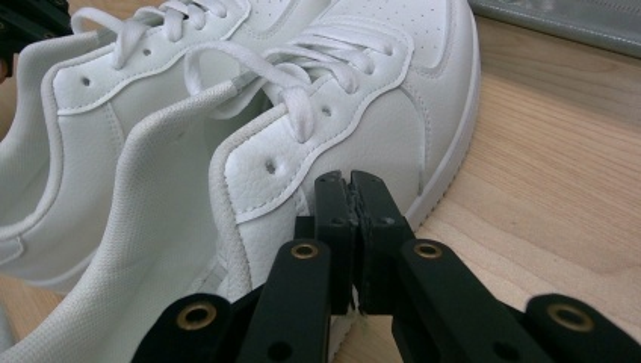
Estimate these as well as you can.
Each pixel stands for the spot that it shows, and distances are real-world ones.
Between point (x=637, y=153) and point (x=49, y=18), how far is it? about 36.5 cm
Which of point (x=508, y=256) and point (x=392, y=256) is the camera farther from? point (x=508, y=256)
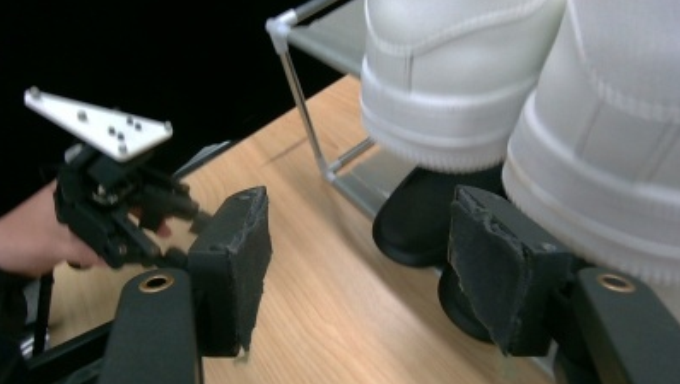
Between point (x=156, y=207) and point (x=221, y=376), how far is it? about 16.6 cm
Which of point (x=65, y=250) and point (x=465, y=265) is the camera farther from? point (x=65, y=250)
